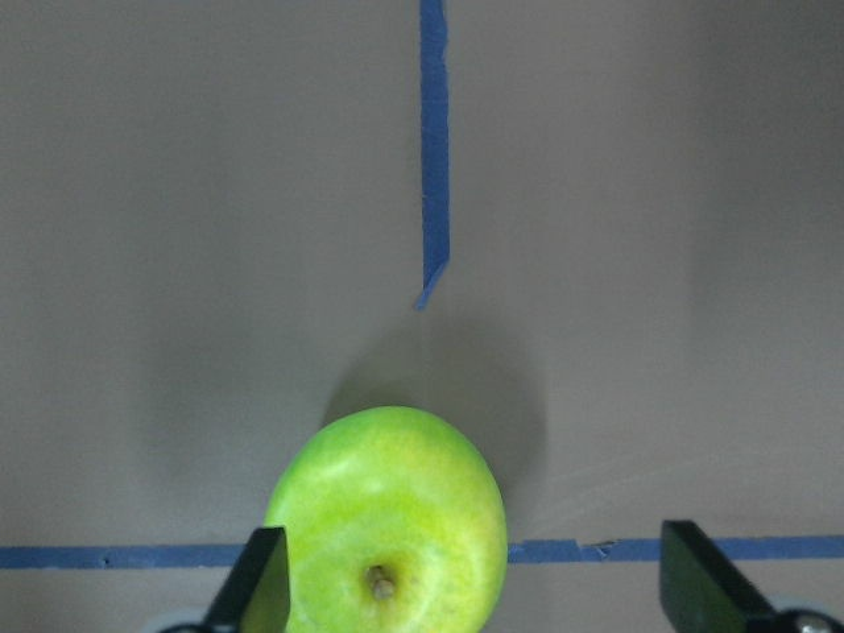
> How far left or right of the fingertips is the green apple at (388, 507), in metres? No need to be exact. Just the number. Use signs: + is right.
-0.02
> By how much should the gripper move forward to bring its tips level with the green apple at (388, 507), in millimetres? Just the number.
16
